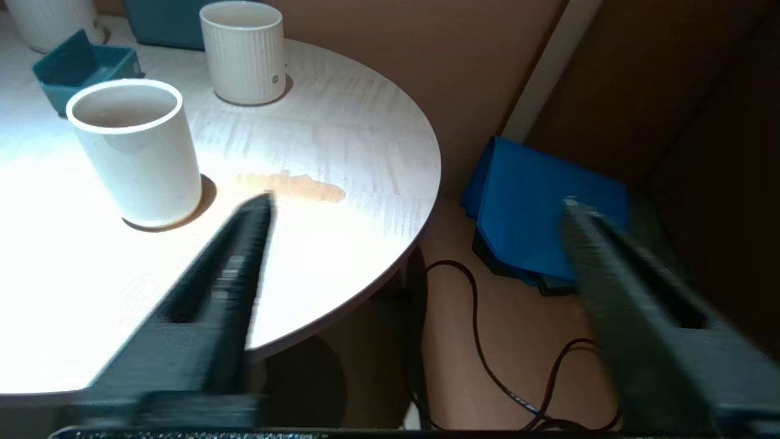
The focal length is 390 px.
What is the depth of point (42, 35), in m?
0.502
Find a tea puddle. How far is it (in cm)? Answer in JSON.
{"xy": [292, 185], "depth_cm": 38.5}
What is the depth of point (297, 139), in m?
0.446
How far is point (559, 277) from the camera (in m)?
0.704
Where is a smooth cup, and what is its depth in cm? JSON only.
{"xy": [137, 159], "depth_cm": 27.0}
